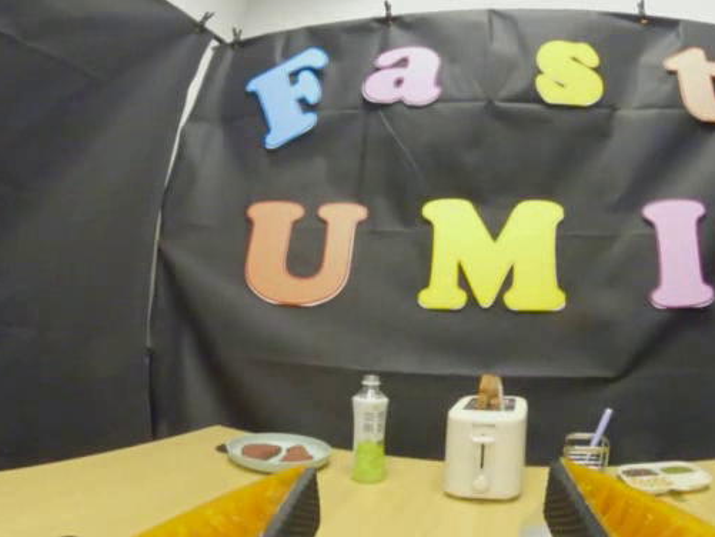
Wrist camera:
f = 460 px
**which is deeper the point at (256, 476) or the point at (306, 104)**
the point at (306, 104)

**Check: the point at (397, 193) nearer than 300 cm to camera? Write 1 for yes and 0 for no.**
1

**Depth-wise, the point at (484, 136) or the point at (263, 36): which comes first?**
the point at (484, 136)

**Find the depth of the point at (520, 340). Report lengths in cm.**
around 94.0 cm

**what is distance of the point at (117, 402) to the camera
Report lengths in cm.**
around 107.4 cm

